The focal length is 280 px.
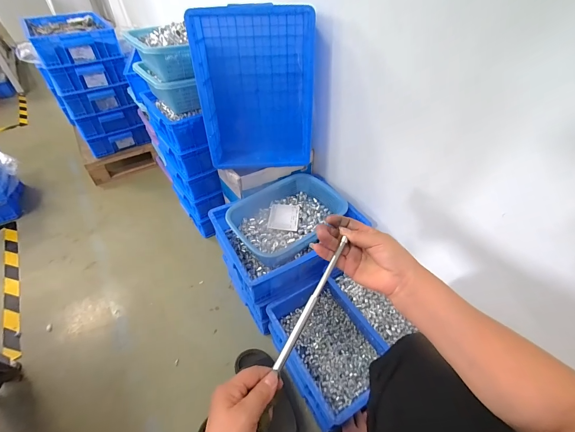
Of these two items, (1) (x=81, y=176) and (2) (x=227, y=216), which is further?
(1) (x=81, y=176)

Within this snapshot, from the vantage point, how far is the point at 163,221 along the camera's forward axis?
1278 mm

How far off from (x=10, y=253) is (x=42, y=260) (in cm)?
14.7

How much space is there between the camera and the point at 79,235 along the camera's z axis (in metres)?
1.139

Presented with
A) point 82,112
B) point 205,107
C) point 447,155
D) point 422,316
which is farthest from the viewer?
point 82,112

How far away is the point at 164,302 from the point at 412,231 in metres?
0.847

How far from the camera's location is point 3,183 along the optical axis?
114.3 cm

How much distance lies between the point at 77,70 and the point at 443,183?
142.1cm

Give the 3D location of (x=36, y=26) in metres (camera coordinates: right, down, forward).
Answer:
(-1.075, -0.808, 1.181)

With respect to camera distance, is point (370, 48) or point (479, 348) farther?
point (370, 48)

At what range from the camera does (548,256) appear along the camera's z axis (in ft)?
1.744

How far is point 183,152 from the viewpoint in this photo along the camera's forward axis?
910mm

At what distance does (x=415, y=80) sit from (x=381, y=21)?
0.477 ft

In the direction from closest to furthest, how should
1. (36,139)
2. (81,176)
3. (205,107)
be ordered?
1. (205,107)
2. (81,176)
3. (36,139)

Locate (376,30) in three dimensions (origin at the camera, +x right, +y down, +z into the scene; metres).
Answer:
(0.195, -0.404, 0.602)

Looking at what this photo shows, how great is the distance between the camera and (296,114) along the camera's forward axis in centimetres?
87.2

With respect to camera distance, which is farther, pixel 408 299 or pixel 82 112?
pixel 82 112

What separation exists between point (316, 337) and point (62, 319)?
858 millimetres

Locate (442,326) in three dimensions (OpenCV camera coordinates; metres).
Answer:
(0.187, 0.134, 0.334)

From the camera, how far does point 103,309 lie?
95.8 centimetres

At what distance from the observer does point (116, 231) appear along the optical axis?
119.2 cm

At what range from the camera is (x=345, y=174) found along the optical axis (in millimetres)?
867

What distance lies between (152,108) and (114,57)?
0.496 m
